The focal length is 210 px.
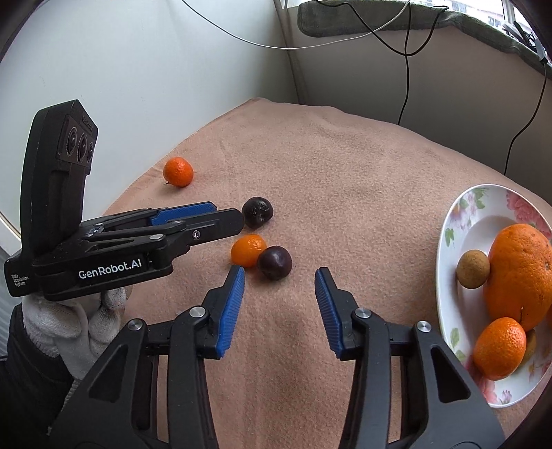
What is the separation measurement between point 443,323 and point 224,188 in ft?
0.745

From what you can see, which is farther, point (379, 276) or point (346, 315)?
point (379, 276)

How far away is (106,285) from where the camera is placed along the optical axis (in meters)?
0.071

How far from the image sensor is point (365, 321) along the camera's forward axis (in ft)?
0.229

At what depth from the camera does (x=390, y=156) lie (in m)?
0.198

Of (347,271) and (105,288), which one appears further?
(347,271)

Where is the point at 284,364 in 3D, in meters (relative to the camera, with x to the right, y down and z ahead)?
(0.005, 0.091, 0.110)

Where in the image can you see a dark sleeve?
(21, 366)

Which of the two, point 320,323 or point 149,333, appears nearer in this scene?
point 149,333

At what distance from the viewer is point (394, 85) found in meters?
0.286

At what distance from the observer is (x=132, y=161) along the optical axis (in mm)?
258

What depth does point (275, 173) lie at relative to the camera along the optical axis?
0.222m

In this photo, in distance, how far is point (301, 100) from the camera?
1.564ft

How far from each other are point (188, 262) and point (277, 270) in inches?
3.40

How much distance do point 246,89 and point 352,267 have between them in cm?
37.8

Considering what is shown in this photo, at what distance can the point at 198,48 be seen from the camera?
24.5cm

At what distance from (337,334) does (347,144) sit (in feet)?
0.693

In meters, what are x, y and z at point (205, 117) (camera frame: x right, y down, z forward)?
(-0.126, -0.175, 0.326)
